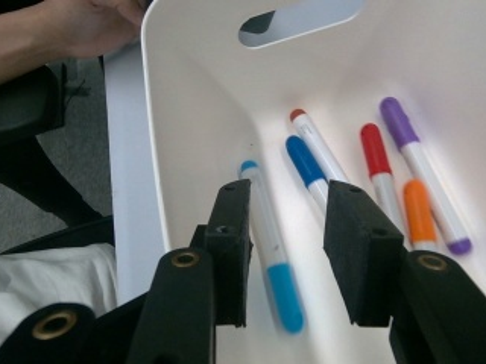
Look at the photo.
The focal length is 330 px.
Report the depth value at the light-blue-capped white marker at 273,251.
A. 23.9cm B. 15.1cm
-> A
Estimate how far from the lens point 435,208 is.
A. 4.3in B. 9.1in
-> B
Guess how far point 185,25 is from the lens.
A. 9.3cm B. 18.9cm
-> B
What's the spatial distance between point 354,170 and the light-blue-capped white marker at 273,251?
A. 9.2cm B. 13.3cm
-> A
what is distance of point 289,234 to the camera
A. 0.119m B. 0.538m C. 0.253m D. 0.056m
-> C
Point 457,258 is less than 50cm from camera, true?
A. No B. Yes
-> B
